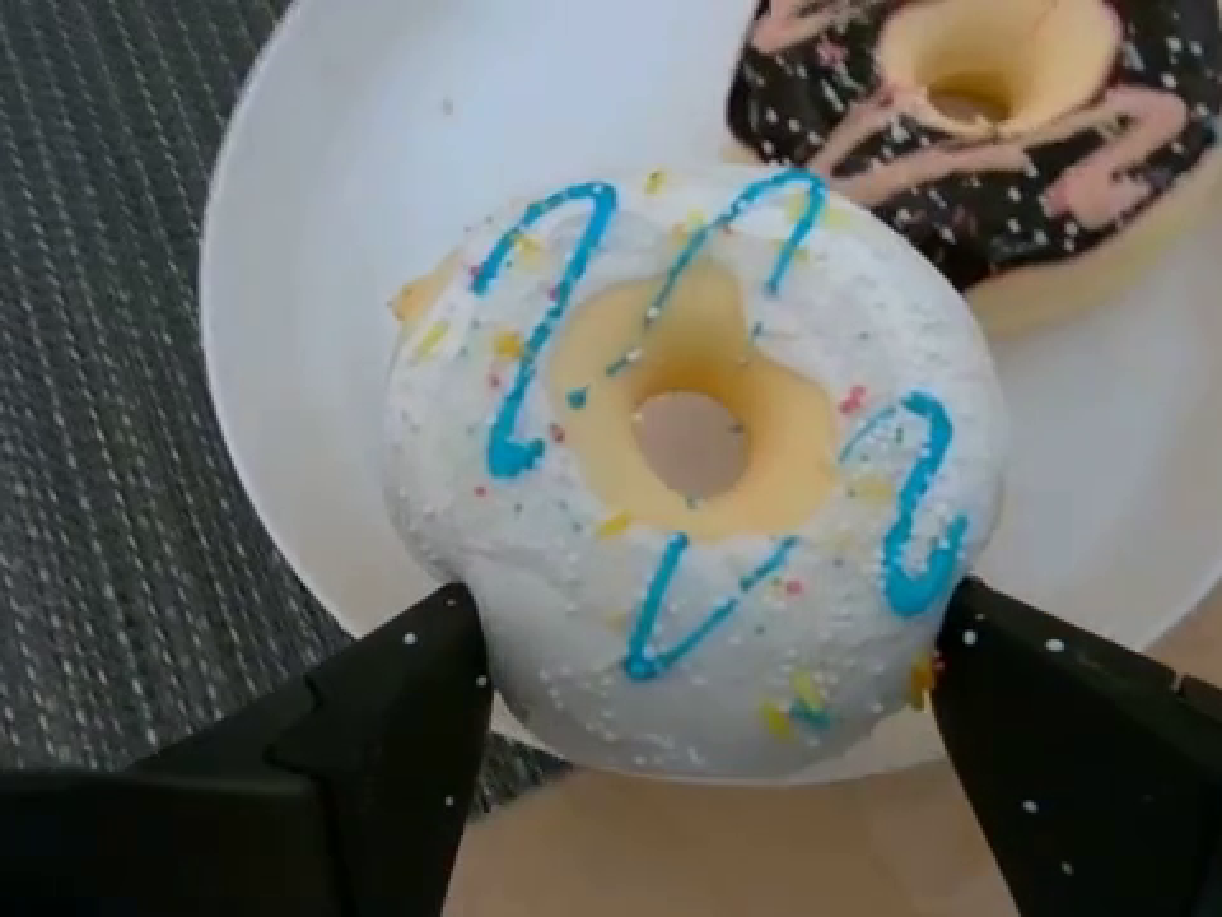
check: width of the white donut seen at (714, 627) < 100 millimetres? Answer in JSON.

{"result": true}

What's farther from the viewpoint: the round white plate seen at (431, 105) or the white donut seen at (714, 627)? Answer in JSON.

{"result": "round white plate"}

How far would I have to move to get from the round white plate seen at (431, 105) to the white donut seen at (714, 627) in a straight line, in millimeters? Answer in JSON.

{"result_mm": 133}

